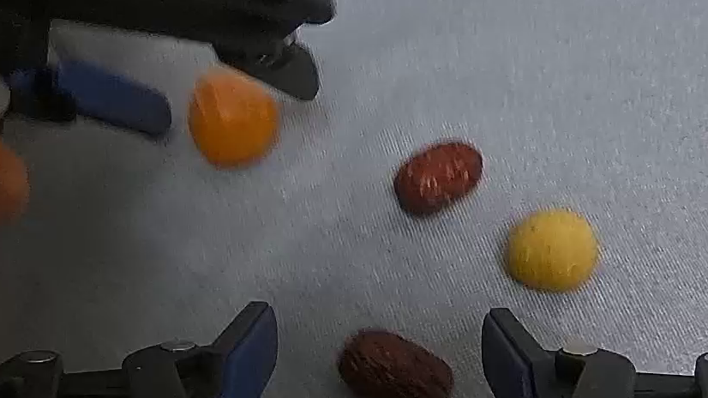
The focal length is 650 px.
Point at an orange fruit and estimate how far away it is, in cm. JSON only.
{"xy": [231, 115], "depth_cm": 23.1}
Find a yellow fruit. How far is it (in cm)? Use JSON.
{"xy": [555, 250], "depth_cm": 18.7}
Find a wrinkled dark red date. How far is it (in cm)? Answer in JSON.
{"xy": [383, 366], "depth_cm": 17.4}
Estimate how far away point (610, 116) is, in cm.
24.4
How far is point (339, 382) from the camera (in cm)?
18.8
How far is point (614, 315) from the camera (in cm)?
19.1
